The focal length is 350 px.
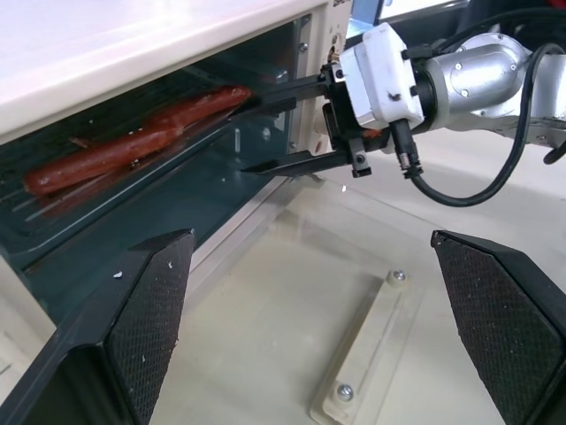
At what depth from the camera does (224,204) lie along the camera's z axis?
0.32 m

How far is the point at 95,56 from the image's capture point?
0.13 metres

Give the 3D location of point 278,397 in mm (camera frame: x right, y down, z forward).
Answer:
(-3, 116, 217)

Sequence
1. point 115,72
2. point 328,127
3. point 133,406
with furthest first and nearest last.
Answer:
point 328,127, point 115,72, point 133,406

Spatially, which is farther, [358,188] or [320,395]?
[358,188]

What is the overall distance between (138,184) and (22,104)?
0.364ft

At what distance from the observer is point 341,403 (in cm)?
21.7

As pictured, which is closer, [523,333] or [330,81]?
[523,333]

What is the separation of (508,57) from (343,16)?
0.435 feet

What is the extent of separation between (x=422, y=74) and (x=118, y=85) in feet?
0.61

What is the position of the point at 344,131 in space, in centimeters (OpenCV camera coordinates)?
(4.2, -5.7, 23.9)

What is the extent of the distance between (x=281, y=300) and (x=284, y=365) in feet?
0.17

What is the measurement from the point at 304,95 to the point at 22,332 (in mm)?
222

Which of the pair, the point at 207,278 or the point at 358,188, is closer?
the point at 207,278

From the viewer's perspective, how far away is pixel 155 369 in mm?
74

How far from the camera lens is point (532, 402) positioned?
6.3 centimetres

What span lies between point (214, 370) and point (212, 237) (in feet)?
0.33

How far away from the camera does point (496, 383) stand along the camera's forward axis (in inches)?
2.87

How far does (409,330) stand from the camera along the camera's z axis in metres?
0.26

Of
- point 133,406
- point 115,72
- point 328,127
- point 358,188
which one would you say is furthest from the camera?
point 358,188

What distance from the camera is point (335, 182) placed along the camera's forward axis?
14.98 inches

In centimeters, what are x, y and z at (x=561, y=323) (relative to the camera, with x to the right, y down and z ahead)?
(4.7, 1.9, 5.8)

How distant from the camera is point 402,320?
0.26 meters
